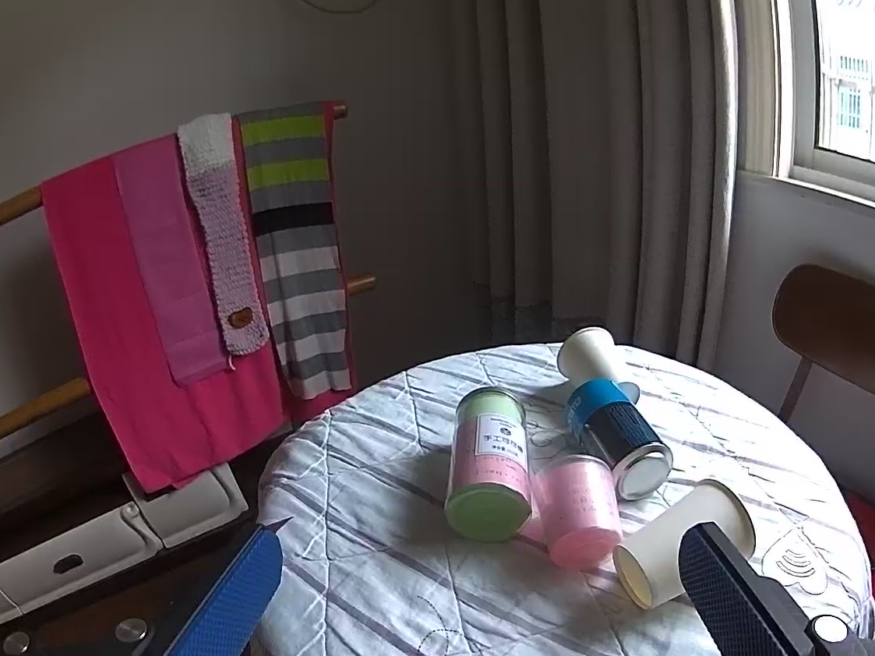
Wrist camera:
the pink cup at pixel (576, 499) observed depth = 13 inches
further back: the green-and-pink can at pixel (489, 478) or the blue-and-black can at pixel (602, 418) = the blue-and-black can
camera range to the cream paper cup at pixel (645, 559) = 11 inches
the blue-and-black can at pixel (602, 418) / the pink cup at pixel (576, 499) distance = 4 inches
